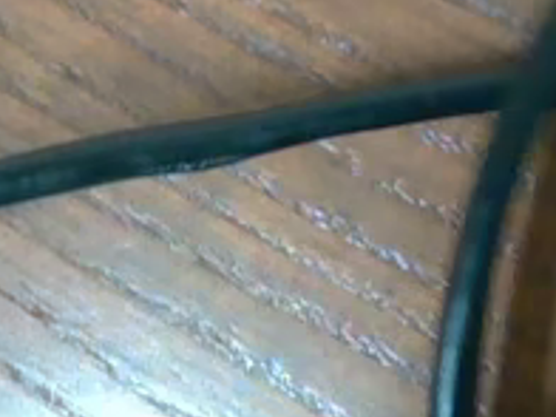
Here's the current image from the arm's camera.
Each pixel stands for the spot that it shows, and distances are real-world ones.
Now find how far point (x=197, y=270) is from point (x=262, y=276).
0.7 cm.

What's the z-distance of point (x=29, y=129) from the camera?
11.1 cm.

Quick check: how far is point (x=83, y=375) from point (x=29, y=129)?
2.9 cm.

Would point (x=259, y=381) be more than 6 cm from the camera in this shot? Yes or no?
Yes.

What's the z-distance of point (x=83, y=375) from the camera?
10.8 cm.

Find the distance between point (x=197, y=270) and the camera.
10.5 cm.

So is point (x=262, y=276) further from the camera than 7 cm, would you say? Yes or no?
Yes.

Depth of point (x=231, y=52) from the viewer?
10.5 cm.

